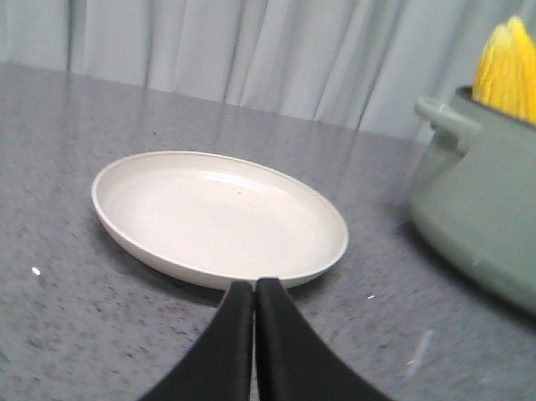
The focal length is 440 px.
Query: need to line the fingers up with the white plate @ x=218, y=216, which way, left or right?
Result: left
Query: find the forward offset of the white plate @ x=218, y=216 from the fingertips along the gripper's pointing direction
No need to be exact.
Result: 23 cm
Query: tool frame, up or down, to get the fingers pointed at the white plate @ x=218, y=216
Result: down
